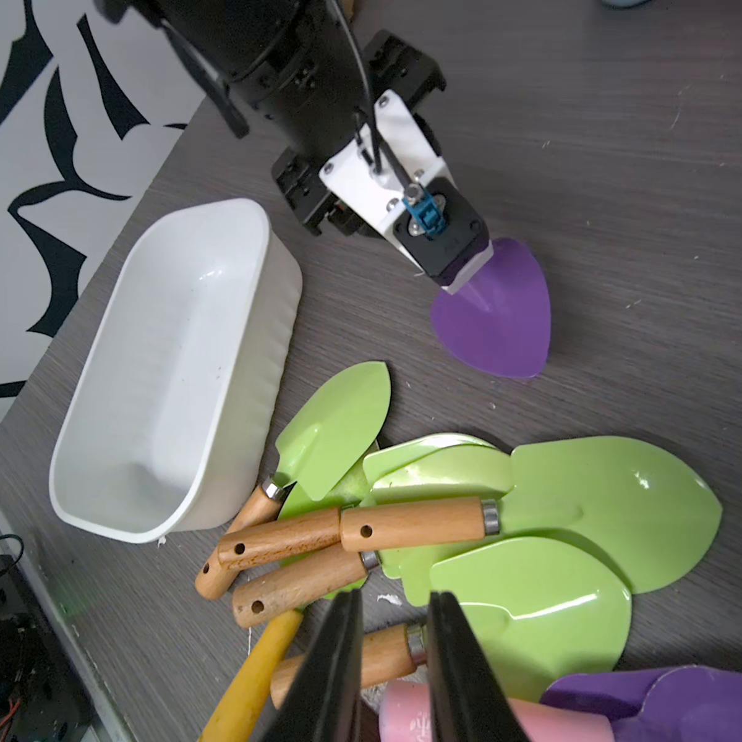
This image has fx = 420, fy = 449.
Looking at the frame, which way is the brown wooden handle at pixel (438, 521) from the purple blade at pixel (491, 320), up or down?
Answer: down
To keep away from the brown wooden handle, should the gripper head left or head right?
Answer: left
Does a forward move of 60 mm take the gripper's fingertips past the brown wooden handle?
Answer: no
